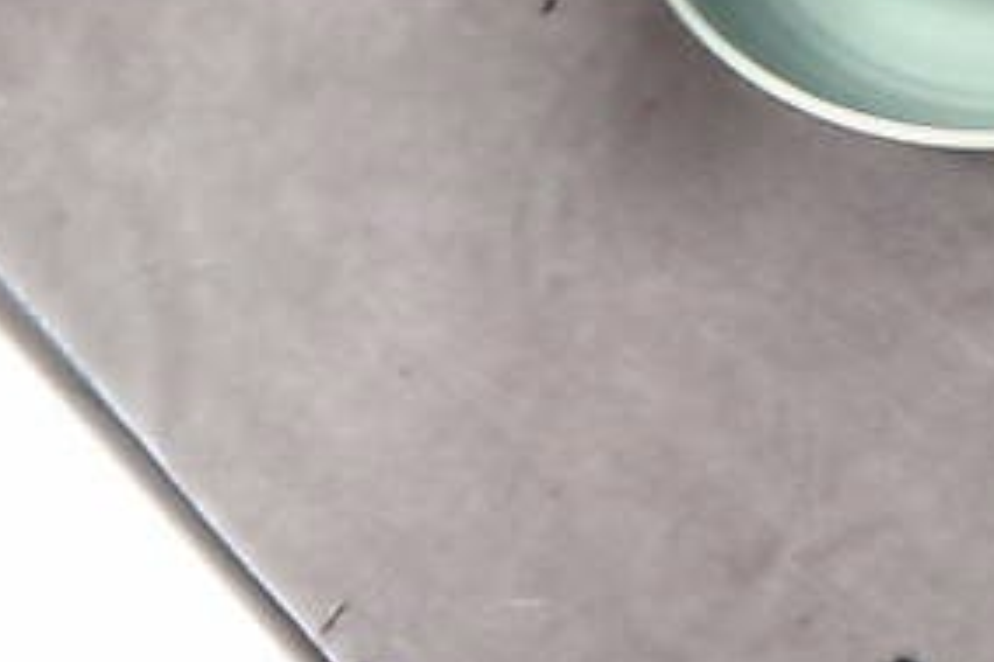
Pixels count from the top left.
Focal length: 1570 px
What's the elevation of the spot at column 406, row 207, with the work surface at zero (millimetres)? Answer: Roughly 0 millimeters.
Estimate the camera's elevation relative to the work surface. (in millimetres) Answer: Roughly 307 millimeters.
